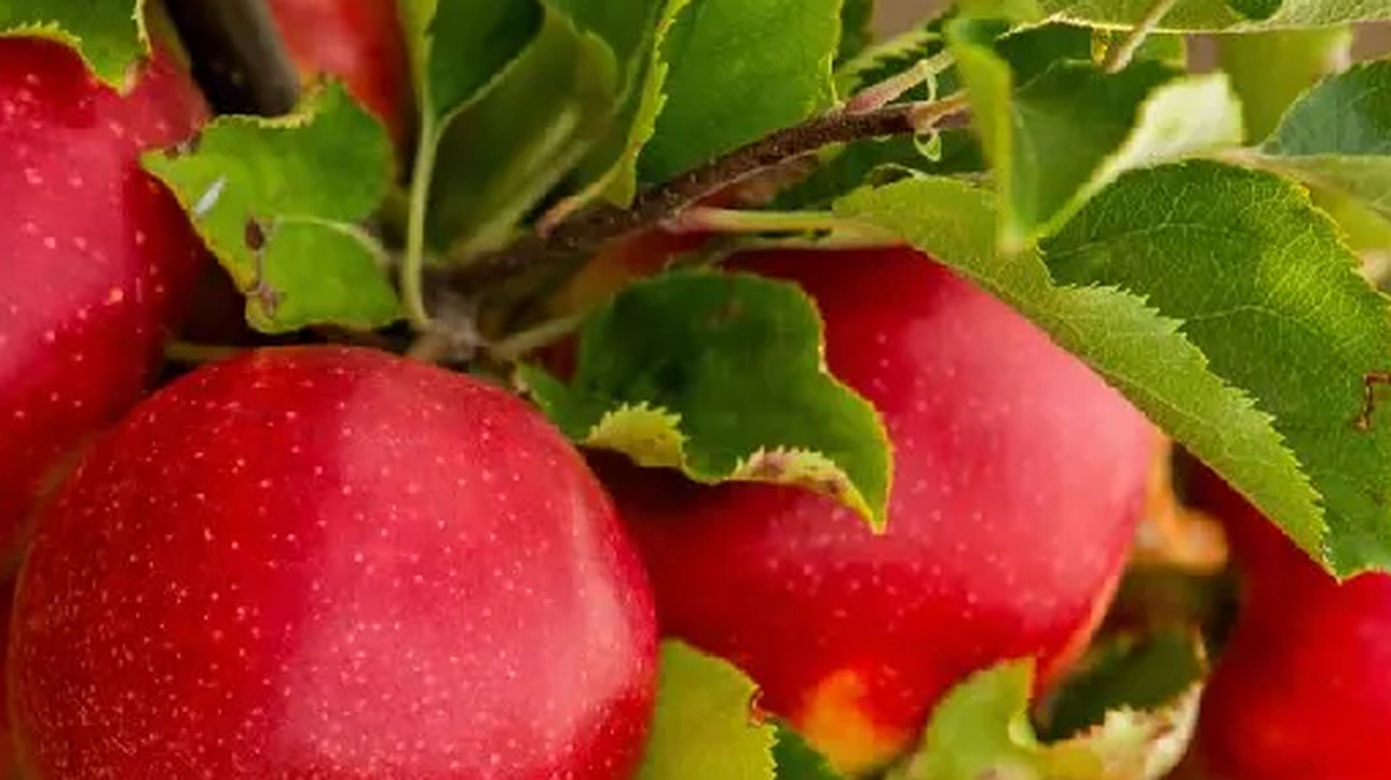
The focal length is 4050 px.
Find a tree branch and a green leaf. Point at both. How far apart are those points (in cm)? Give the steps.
Tree branch: at (694, 192), depth ≈ 45.7 cm
Green leaf: at (1215, 336), depth ≈ 44.9 cm
Offset in the image plane ≈ 6.0 cm
Depth offset = 45.7 - 44.9 = 0.8 cm
Total distance = √(offset in the image plane² + depth offset²) = √(6.0² + 0.8²) = 6.1 cm
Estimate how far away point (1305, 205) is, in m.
0.442
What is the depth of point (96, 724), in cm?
45.4
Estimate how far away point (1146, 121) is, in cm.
41.2
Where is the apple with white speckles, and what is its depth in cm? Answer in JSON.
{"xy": [331, 675], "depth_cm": 44.8}
